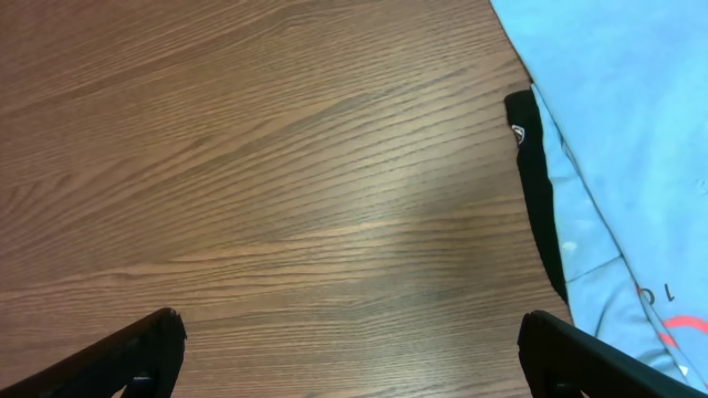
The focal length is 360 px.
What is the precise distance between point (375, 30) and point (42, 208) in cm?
43.8

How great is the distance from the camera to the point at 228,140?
36.7 centimetres

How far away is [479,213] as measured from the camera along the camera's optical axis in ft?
1.043

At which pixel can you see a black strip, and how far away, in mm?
[538,189], 302 mm

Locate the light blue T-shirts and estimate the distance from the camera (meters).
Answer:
[635, 122], 0.270 meters

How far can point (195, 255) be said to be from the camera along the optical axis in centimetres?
38.5

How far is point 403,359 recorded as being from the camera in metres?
0.342

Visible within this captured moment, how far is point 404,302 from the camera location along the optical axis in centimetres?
33.8

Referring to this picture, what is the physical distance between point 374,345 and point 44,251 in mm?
410

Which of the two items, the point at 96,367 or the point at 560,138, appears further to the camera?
the point at 560,138

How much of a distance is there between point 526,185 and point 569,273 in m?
0.082

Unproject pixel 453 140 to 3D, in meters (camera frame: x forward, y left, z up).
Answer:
(0.319, -0.091, 0.050)

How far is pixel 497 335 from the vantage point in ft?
1.054

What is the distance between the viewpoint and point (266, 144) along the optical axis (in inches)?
14.10

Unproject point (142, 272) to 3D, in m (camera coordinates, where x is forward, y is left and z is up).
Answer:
(0.402, 0.235, -0.084)

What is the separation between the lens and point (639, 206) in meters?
0.276

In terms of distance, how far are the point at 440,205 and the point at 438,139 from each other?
59mm

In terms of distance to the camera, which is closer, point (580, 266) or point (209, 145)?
point (580, 266)

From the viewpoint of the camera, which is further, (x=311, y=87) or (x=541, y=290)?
(x=311, y=87)
